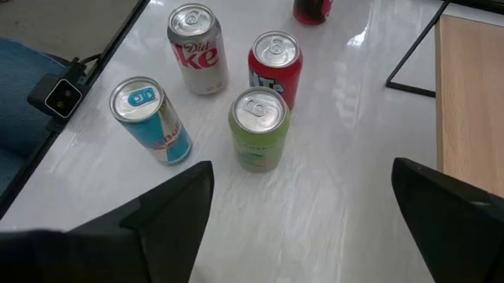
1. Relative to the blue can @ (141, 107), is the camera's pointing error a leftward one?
No.
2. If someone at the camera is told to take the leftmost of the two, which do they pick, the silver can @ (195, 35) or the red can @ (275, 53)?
The silver can.
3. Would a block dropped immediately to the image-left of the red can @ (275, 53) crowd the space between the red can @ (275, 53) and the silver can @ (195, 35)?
Yes.
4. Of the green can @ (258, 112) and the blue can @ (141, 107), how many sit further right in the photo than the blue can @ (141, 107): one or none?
One.
